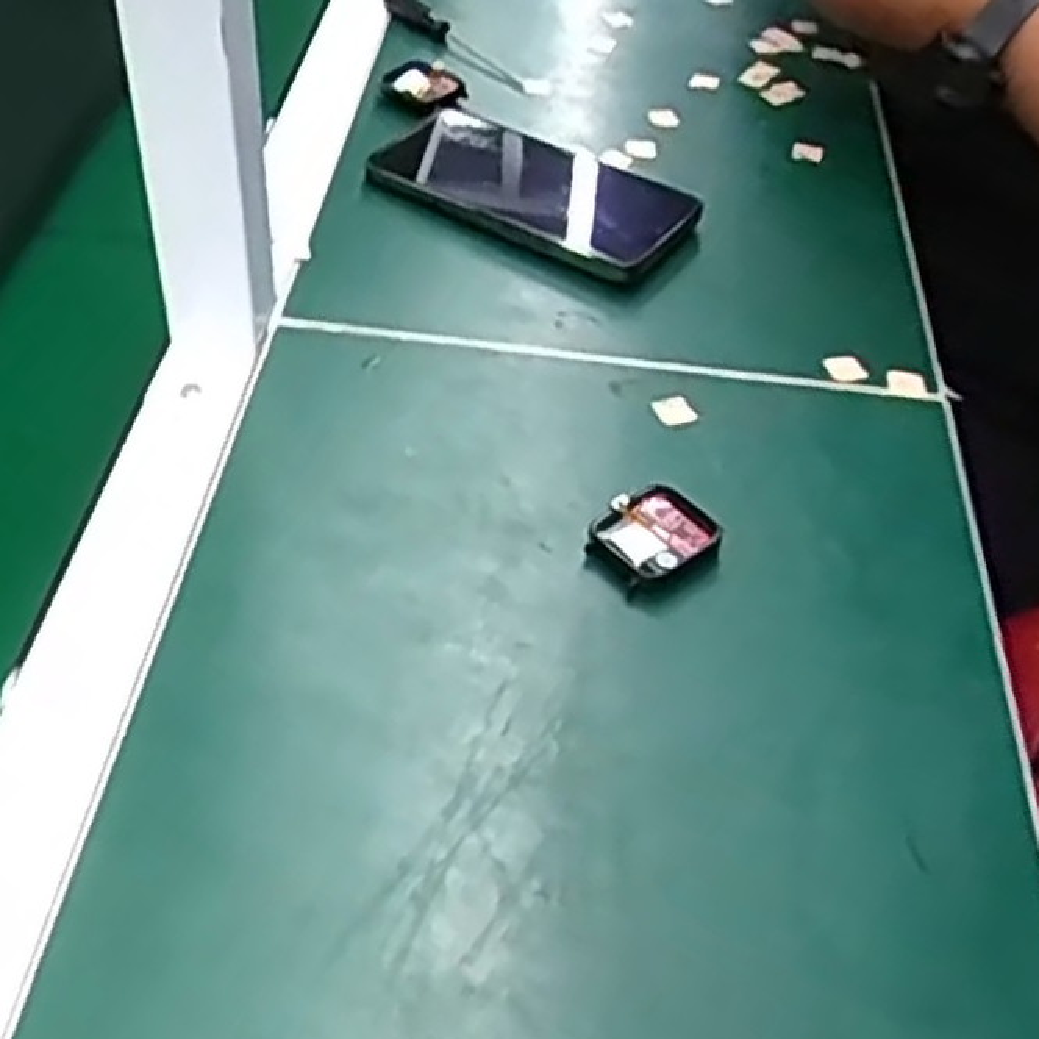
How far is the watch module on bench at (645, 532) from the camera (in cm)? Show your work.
Edge pixels: (613, 499), (689, 570)
True size across the view ≈ 4.0 cm
Size in pixels = √((689 − 613)² + (570 − 499)²) = 104 px
Focal length ≈ 1220 px
Depth = focal length × true size ÷ size in pixels = 1220 × 4.0 ÷ 104 = 46.9 cm
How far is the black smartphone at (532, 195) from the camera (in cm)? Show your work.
Edge pixels: (398, 139), (678, 249)
True size across the view ≈ 15.7 cm
Size in pixels = √((678 − 398)² + (249 − 139)²) = 301 px
Depth = focal length × true size ÷ size in pixels = 1220 × 15.7 ÷ 301 = 63.6 cm
